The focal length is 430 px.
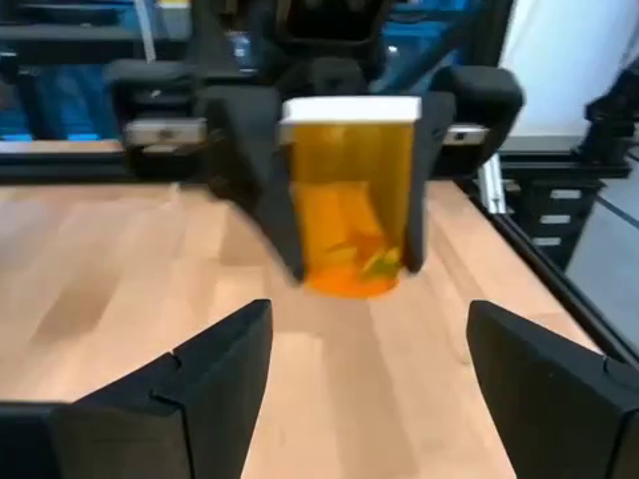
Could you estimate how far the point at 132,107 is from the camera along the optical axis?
0.18m

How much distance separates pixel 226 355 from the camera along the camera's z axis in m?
0.07

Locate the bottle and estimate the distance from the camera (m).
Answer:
[348,200], 0.145 m

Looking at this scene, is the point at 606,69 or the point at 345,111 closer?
the point at 345,111

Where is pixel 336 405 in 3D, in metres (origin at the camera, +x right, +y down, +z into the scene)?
(0.012, 0.118, 0.304)

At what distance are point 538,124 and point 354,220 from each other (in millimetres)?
3791

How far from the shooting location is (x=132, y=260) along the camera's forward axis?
1.456 ft

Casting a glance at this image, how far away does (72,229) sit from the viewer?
490 millimetres

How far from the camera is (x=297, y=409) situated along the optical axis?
0.30 meters

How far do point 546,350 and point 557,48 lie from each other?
12.267 ft

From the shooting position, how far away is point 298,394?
31.1 cm

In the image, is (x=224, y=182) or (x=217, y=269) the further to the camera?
(x=217, y=269)

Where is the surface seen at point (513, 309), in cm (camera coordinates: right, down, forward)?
(18.2, 6.6, 40.4)

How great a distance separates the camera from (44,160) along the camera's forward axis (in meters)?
0.61

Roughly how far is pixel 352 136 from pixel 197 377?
92 millimetres

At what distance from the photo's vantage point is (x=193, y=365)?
7.1cm

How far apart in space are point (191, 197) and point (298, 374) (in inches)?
13.03

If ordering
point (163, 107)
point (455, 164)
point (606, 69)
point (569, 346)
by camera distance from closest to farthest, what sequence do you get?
point (569, 346) → point (163, 107) → point (455, 164) → point (606, 69)
